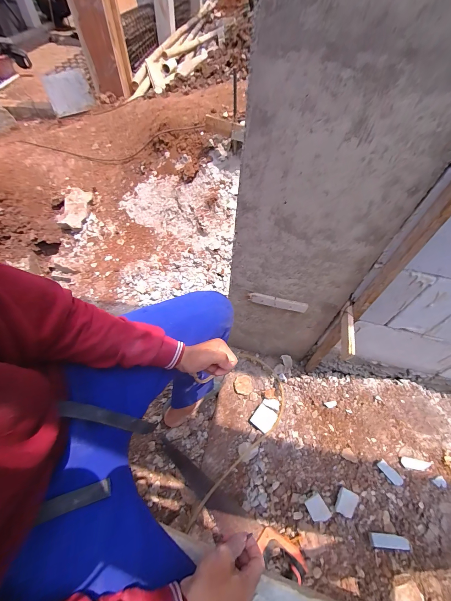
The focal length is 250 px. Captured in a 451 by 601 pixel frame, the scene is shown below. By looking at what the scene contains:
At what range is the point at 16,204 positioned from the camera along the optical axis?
4.001 ft

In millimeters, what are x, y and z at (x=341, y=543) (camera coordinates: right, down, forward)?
(308, 644, 658)

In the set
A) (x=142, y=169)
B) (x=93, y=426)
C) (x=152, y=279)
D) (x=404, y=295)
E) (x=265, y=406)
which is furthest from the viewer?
(x=142, y=169)

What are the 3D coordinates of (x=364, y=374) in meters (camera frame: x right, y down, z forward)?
(0.497, 0.267, 0.896)

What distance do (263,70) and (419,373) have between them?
0.95 metres

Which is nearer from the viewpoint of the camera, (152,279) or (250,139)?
(250,139)

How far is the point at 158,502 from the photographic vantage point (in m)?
0.74

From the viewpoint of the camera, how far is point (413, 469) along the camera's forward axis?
69.7 cm

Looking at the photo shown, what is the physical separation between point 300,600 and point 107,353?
49.6cm

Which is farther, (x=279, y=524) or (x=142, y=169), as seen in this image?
(x=142, y=169)

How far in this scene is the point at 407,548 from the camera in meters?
0.62

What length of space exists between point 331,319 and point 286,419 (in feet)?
1.29

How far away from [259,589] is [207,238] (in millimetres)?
1096

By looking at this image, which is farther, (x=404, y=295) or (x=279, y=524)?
(x=279, y=524)

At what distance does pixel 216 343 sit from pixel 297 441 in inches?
21.85

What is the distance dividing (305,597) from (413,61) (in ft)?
2.49

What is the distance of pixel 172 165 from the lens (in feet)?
4.03

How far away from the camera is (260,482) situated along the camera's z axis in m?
0.76

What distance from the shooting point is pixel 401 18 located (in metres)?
0.27

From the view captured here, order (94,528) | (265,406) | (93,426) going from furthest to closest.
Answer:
(265,406) → (93,426) → (94,528)

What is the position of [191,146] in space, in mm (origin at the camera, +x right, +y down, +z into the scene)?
(-157, -718, 1186)

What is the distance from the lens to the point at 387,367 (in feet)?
2.78

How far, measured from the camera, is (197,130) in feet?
3.85
